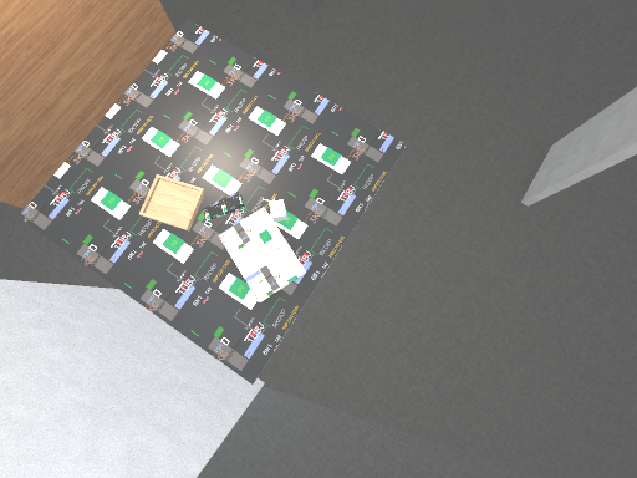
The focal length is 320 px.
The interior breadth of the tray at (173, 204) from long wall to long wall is 115 millimetres.
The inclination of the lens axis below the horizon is 78°.
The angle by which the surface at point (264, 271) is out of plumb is 90°.
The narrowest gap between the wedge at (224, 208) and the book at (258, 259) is 39 millimetres.
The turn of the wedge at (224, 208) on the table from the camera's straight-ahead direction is 72°.
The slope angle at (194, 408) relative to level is 90°.
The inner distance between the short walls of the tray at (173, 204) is 134 millimetres.
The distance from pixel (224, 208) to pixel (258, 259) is 186 millimetres.
